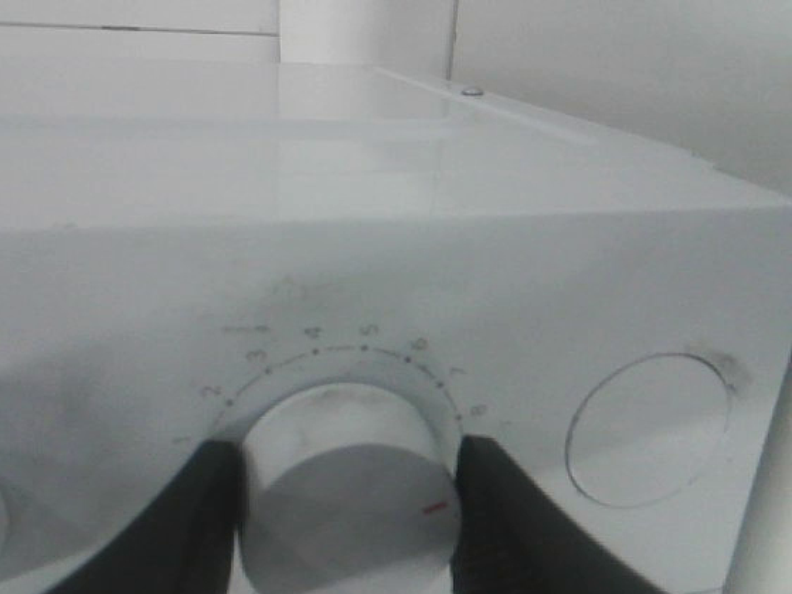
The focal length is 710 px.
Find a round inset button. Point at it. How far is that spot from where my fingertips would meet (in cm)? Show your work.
Where the fingertips would meet: pixel (340, 496), depth ≈ 12.0 cm
Round inset button: pixel (651, 433), depth ≈ 14.4 cm
Ahead = object depth − fingertip depth = 14.4 − 12.0 = 2.4 cm
Right of the fingertips ≈ 6.3 cm
Down from the fingertips ≈ -0.7 cm
Distance = √(ahead² + right² + down²) = √(2.4² + 6.3² + (-0.7)²) = 6.8 cm
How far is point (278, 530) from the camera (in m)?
0.106
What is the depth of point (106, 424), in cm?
11.7
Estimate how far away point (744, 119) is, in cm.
17.5
